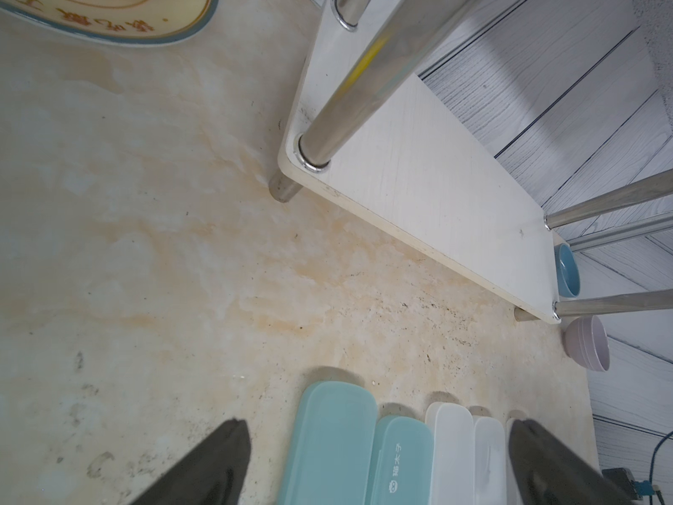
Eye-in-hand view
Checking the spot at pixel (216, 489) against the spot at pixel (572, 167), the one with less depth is the spot at pixel (216, 489).
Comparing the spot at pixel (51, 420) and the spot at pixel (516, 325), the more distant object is the spot at pixel (516, 325).
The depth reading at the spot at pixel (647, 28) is 331mm.
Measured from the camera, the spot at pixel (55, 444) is 168mm away.
